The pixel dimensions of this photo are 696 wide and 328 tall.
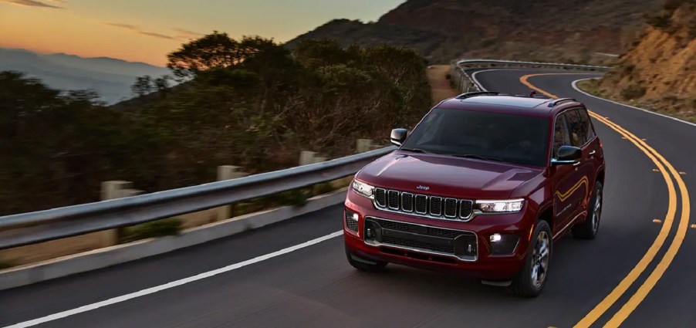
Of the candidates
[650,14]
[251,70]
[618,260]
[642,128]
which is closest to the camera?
[618,260]

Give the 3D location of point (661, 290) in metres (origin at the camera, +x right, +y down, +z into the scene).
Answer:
(3.20, 1.29, 7.43)

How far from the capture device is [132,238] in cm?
794

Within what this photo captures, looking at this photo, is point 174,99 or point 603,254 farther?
point 174,99

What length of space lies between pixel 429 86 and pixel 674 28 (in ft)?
52.2

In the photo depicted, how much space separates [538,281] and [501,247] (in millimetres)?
866

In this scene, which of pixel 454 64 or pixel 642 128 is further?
pixel 454 64

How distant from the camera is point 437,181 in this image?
6.53 metres

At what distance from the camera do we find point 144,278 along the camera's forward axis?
693 cm

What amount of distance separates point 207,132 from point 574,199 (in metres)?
6.94

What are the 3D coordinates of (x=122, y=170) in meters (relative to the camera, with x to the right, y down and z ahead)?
(-3.21, 0.09, 10.36)

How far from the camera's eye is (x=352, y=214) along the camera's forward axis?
272 inches

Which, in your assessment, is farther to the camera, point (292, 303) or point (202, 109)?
point (202, 109)

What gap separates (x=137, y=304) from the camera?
20.3ft

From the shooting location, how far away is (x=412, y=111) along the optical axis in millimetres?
29062

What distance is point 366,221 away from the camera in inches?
265

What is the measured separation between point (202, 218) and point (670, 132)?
1796 centimetres

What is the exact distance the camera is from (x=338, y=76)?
21.3m

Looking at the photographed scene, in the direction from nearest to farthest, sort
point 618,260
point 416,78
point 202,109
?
point 618,260 < point 202,109 < point 416,78

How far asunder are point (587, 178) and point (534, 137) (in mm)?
1787

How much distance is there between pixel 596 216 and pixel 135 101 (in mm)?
8432

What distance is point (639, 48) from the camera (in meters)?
44.5

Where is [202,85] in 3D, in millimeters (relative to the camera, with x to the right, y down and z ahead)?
(-3129, -1693, 15672)
